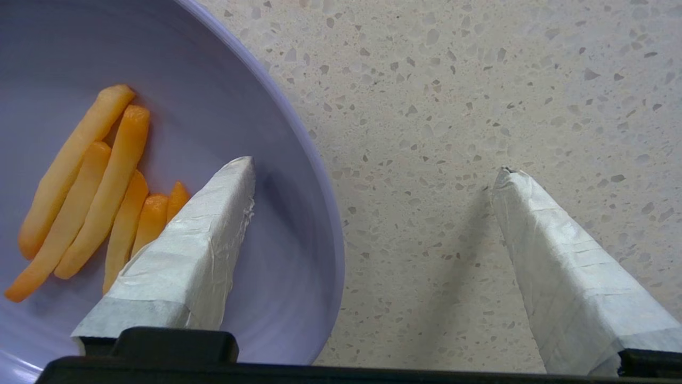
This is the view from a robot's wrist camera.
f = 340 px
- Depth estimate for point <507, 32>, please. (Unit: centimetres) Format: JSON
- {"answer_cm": 10.8}
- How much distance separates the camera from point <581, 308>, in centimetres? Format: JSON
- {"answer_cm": 7.5}
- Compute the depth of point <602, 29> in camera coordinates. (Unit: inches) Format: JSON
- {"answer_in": 4.2}
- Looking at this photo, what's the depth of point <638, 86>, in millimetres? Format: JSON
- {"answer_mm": 112}
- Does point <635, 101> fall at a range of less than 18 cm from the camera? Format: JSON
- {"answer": true}
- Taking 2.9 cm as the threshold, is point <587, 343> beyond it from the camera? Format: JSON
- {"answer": true}
